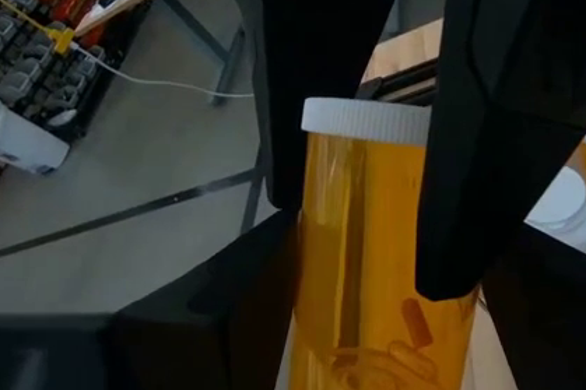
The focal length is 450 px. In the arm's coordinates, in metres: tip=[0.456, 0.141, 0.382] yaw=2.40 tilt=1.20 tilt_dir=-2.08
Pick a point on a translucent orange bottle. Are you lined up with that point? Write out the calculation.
Translucent orange bottle: at (382, 338)
Where the gripper would land if it went straight down: (394, 232)
Error right in the image: about -0.003 m
Error up in the image: about -0.027 m
Image right, in the arm's axes = (cos(yaw), sin(yaw)) = (cos(2.40), sin(2.40)) = (-0.737, 0.675)
Image up, in the arm's axes = (-sin(yaw), cos(yaw)) = (-0.675, -0.737)
Move = error right * image right + error up * image up = -0.003 * (-0.737, 0.675) + (-0.027) * (-0.675, -0.737) = (0.020, 0.018) m
New position = tip + move = (0.456, 0.141) + (0.020, 0.018) = (0.476, 0.159) m
Length of the move = sqrt(0.020^2 + 0.018^2) = 0.027 m
Lined up (within 0.02 m)? 0.027 >= 0.02, so no
